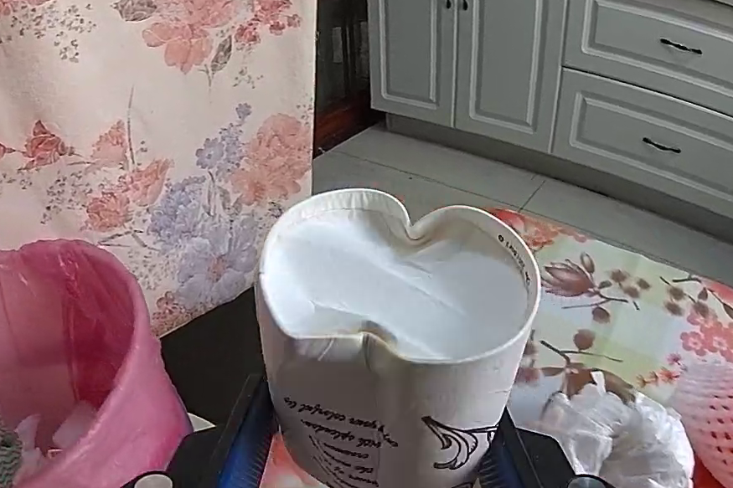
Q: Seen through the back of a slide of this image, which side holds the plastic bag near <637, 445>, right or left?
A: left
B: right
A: A
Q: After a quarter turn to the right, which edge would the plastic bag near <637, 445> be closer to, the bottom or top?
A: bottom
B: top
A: A
